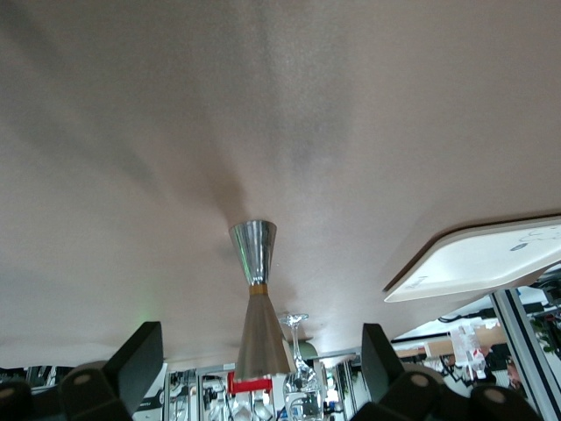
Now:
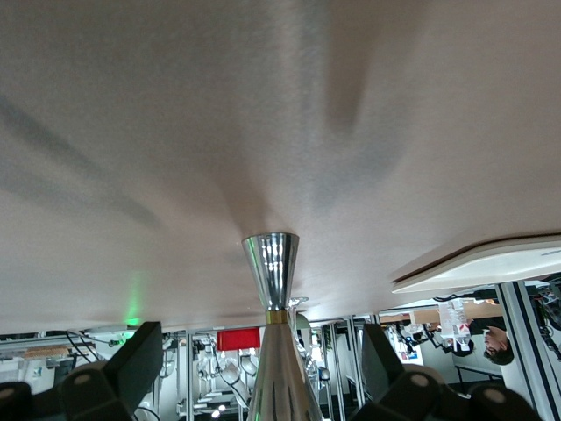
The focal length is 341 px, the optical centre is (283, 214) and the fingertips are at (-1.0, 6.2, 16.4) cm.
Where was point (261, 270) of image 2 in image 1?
[245, 255]
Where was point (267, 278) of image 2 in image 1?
[250, 258]
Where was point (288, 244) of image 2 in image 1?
[266, 227]
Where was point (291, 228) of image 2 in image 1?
[268, 215]
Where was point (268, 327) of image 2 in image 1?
[251, 300]
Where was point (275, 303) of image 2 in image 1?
[257, 278]
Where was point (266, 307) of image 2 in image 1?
[250, 284]
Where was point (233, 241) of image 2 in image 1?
[222, 231]
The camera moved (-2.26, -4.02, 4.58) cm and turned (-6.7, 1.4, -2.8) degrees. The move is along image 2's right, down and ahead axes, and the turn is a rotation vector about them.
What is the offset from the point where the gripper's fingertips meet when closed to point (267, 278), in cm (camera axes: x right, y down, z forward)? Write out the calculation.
In image 1: (250, 258)
Lens distortion: small
With the camera's turn undone = (250, 258) rotated by (6.7, -1.4, 2.8) degrees = (241, 216)
Parallax in y = 216 - 278 = -62 px
Pixels from centre = 216 - 214 = 2 px
Depth = (focal length * move down - pixels from centre * move ahead) / parallax = (341 * (-4.02) - 2 * 4.58) / (-62) = (-1370.82 - 9.16) / (-62) = -1379.98 / (-62) = 22.3 cm
Right of the camera = (x - centre x) * depth / focal length = (267 - 283) * 22.3 / 341 = -1.0 cm
Down from the camera = (y - centre y) * depth / focal length = (278 - 214) * 22.3 / 341 = 4.2 cm
From the fingertips = (right, down, depth) - fingertips = (-1.0, 4.2, 22.3) - (-1.0, 6.2, 16.4) = (0.0, -2.0, 5.9) cm
Between the fingers? no
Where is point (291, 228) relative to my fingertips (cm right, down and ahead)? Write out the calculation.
In image 1: (268, 215)
Lens distortion: small
With the camera's turn undone = (268, 215) rotated by (6.7, -1.4, 2.8) degrees = (260, 174)
Parallax in y = 174 - 228 = -54 px
Pixels from centre = 174 - 214 = -40 px
Depth = (focal length * move down - pixels from centre * move ahead) / parallax = (341 * (-4.02) - (-40) * 4.58) / (-54) = (-1370.82 - (-183.2)) / (-54) = -1187.62 / (-54) = 22.0 cm
Right of the camera = (x - centre x) * depth / focal length = (291 - 283) * 22.0 / 341 = 0.5 cm
Down from the camera = (y - centre y) * depth / focal length = (228 - 214) * 22.0 / 341 = 0.9 cm
From the fingertips = (right, down, depth) - fingertips = (0.5, 0.9, 22.0) - (-1.0, 6.2, 16.4) = (1.5, -5.3, 5.6) cm
Between the fingers? no
